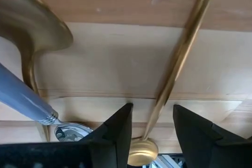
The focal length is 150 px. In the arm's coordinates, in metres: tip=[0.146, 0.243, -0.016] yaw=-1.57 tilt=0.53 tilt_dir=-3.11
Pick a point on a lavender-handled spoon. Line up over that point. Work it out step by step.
Lavender-handled spoon: pixel (22, 100)
Where the gripper would land: (156, 108)
Offset right in the image: about -0.071 m
Offset up in the image: about 0.032 m
Image right, in the arm's axes = (cos(yaw), sin(yaw)) = (cos(-1.57), sin(-1.57)) = (0.001, -1.000)
Image up, in the arm's axes = (-sin(yaw), cos(yaw)) = (1.000, 0.001)
Move = offset right * image right + offset up * image up = -0.071 * (0.001, -1.000) + 0.032 * (1.000, 0.001) = (0.032, 0.071) m
Target = tip + move = (0.146, 0.243) + (0.032, 0.071) = (0.178, 0.314) m
Length of the move = sqrt(0.032^2 + 0.071^2) = 0.078 m
Lined up already (within 0.02 m)? 0.078 >= 0.02, so no
